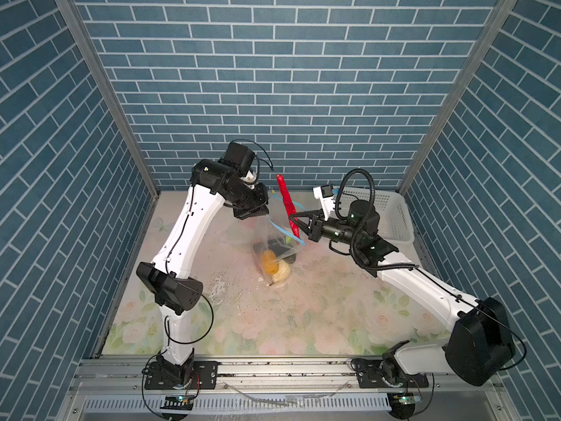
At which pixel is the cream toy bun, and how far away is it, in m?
(283, 271), 0.902 m
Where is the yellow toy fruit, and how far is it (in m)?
(269, 263), 0.862 m
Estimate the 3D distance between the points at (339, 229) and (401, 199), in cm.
57.0
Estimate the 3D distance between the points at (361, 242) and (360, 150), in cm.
61.3
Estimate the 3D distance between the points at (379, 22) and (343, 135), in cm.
37.3
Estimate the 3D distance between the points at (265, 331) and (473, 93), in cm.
102.9
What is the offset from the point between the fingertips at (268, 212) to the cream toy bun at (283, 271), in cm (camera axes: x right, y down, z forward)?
5.2, 20.5, 14.7
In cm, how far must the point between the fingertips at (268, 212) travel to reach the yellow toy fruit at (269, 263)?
20.1
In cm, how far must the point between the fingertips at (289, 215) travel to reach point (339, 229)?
14.5
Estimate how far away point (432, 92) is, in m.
0.908
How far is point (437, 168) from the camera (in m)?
1.019
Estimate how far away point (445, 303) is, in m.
0.460
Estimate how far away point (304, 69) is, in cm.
84.8
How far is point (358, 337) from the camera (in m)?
0.830
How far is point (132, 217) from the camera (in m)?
1.080
